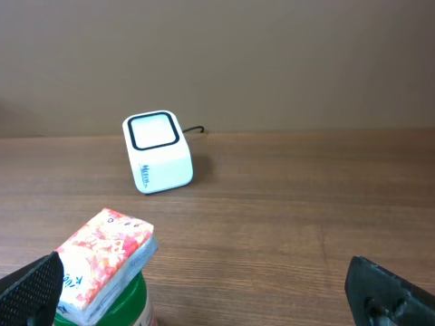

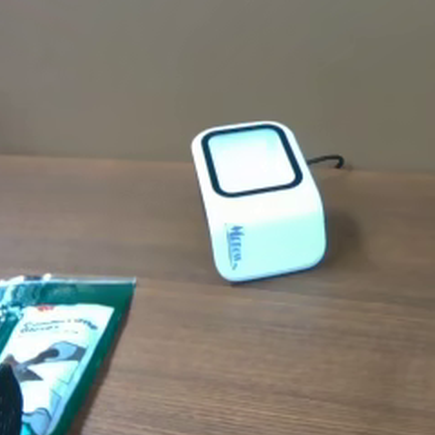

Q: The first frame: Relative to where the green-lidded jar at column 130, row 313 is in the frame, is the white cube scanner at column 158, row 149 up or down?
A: Up.
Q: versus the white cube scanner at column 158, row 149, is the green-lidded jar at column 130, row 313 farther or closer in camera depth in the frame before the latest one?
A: Closer.
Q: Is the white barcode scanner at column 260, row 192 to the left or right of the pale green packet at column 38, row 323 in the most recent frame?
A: Right.
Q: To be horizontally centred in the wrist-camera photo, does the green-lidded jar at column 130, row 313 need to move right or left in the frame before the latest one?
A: Right.
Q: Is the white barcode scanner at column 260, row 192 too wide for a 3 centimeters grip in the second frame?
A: Yep.
